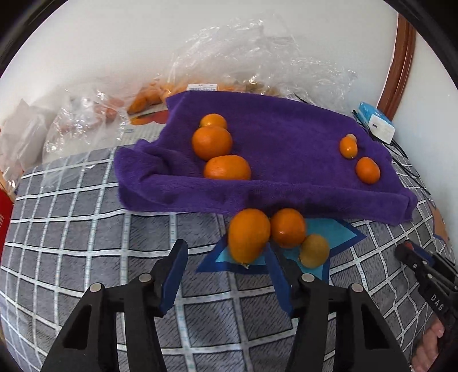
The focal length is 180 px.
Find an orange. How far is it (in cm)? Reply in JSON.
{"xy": [248, 234], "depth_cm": 12.0}
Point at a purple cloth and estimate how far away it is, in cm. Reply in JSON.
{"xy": [288, 141], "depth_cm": 23.1}
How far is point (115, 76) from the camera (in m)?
0.281
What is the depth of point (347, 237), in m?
0.149
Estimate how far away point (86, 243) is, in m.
0.123
